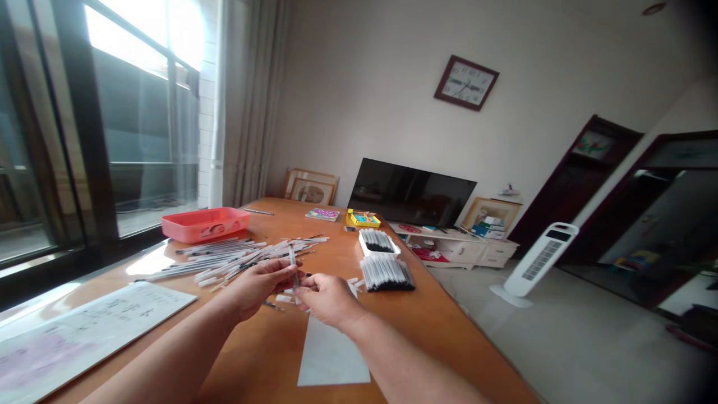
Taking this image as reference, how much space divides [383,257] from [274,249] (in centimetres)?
34.5

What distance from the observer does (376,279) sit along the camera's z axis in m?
0.478

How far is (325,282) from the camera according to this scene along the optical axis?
307 millimetres

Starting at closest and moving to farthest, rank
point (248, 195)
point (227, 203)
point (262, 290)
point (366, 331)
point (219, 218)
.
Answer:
point (366, 331) < point (262, 290) < point (219, 218) < point (227, 203) < point (248, 195)

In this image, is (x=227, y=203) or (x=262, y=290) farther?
(x=227, y=203)

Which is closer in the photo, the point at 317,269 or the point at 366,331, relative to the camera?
the point at 366,331

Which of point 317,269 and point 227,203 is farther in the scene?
point 227,203

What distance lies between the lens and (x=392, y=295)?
463 mm

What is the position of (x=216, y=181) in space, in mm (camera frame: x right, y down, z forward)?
(-890, -213, 1108)

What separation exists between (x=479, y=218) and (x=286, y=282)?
2721mm

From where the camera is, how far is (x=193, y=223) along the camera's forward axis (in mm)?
632

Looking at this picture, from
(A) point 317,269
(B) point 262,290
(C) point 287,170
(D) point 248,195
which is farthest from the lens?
(C) point 287,170

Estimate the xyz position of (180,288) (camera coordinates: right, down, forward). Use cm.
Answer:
(-37.1, 22.2, 37.0)

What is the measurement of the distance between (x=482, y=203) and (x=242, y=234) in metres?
2.810

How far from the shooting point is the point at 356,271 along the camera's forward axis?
53.3 centimetres

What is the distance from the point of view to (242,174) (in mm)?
1148

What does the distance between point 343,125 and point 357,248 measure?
5.709 ft

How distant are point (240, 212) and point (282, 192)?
1.147m

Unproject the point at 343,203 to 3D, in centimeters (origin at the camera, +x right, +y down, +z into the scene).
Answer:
(-18.1, -4.7, 182.4)

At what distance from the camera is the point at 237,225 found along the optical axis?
62.2cm

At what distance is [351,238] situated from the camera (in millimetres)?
791

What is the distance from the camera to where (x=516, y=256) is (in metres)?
2.482

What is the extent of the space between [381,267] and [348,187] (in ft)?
4.542
